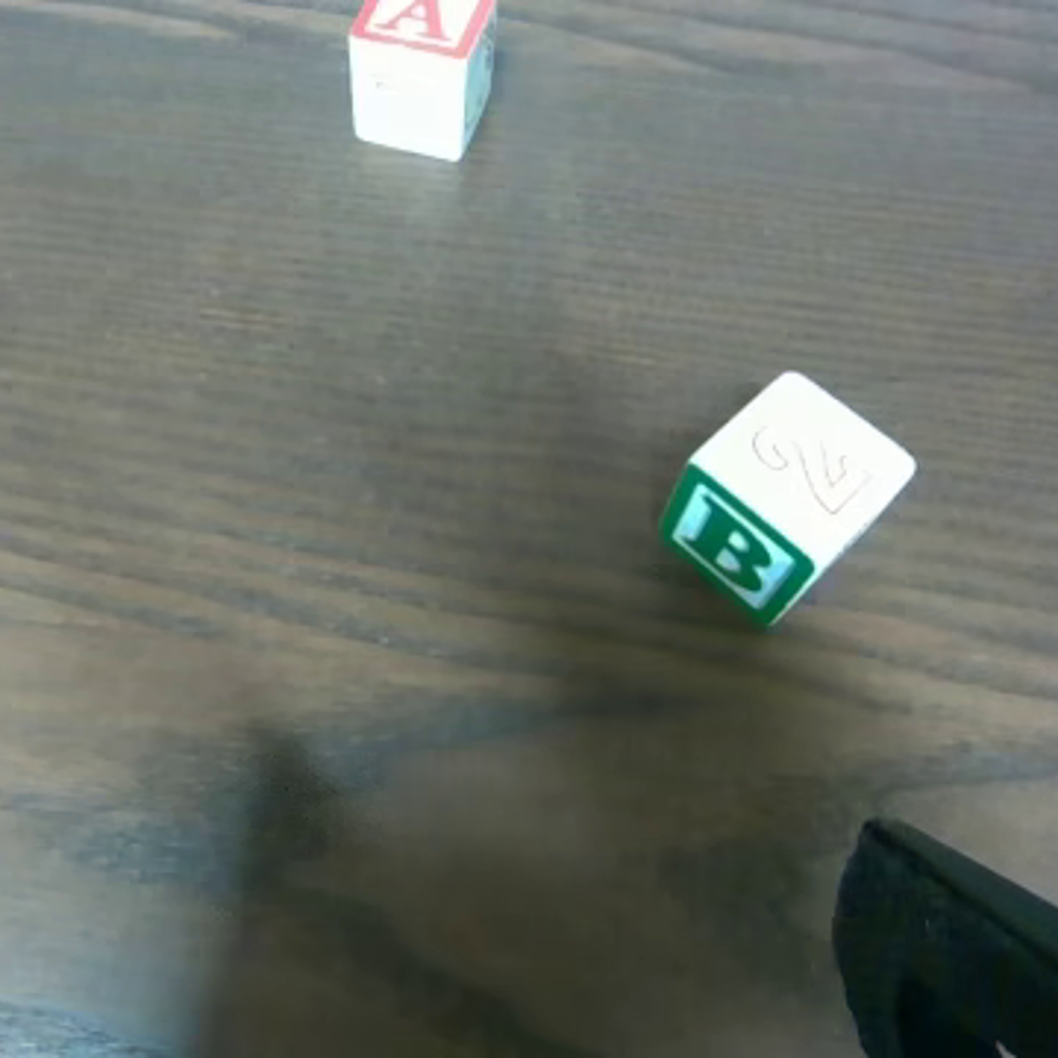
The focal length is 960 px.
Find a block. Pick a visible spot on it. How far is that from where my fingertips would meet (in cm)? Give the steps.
Where the fingertips would meet: at (385, 868), depth ≈ 9.5 cm
Block: at (803, 471), depth ≈ 17.2 cm
Forward = object depth − fingertip depth = 17.2 − 9.5 = 7.7 cm
Right of the fingertips ≈ 7.5 cm
Down from the fingertips ≈ -4.4 cm
Straight-line distance = √(forward² + right² + down²) = √(7.7² + 7.5² + (-4.4)²) = 11.6 cm
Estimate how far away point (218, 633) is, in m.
0.191
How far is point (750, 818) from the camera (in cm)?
17.4
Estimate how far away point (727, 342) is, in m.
0.222
